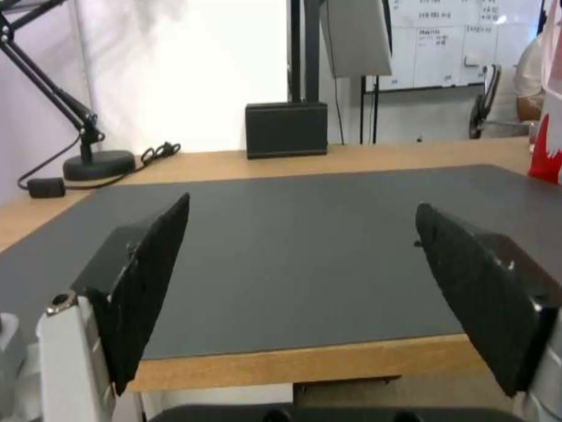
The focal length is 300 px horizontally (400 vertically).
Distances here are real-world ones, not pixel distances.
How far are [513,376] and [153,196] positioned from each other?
0.519m

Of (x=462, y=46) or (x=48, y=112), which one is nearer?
(x=48, y=112)

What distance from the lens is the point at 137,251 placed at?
0.093 metres

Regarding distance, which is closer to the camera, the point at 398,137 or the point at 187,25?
the point at 187,25

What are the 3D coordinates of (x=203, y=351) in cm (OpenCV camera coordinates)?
(-6.0, 8.2, 22.8)

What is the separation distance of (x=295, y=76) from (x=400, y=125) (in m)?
1.927

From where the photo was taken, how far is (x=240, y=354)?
0.231 m

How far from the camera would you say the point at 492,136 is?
6.855 ft

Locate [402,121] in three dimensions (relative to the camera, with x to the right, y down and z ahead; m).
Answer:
(1.215, -0.672, 2.985)

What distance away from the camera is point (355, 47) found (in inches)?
72.37

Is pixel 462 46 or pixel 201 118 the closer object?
pixel 201 118

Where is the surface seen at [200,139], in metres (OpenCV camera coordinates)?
(-0.230, -0.152, 0.842)

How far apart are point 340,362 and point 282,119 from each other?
21.35 inches

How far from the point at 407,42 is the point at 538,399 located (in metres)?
3.000

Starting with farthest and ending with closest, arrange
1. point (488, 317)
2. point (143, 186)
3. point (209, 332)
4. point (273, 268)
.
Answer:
point (143, 186)
point (273, 268)
point (209, 332)
point (488, 317)

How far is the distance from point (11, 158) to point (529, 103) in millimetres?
2502

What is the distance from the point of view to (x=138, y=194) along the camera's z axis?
0.526 m

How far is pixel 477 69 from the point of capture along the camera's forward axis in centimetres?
271.8

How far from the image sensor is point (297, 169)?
0.642 meters

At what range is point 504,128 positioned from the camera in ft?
6.632

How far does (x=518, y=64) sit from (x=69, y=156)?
2.400 meters

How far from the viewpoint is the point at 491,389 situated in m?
1.181

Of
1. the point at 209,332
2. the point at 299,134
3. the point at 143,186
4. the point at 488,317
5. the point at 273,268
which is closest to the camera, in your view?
the point at 488,317
